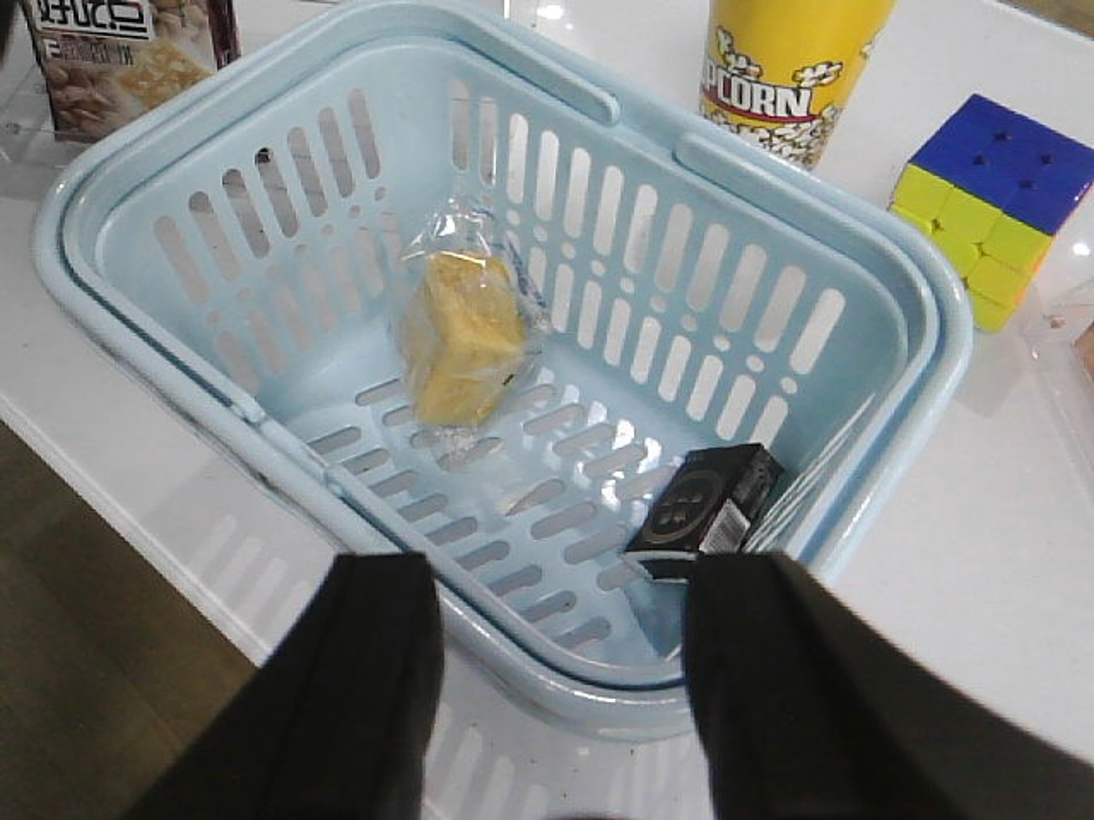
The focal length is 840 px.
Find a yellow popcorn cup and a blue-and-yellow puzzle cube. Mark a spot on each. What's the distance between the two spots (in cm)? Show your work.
Yellow popcorn cup: pixel (783, 64), depth ≈ 49.4 cm
Blue-and-yellow puzzle cube: pixel (994, 187), depth ≈ 48.0 cm
Gap across the image ≈ 13.7 cm
Depth gap = 49.4 - 48.0 = 1.4 cm
Total distance = √(gap across the image² + depth gap²) = √(13.7² + 1.4²) = 13.8 cm
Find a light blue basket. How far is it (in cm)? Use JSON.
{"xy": [735, 303], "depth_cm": 39.3}
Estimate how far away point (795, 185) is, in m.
0.338
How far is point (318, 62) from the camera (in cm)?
38.7
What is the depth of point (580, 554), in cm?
43.8
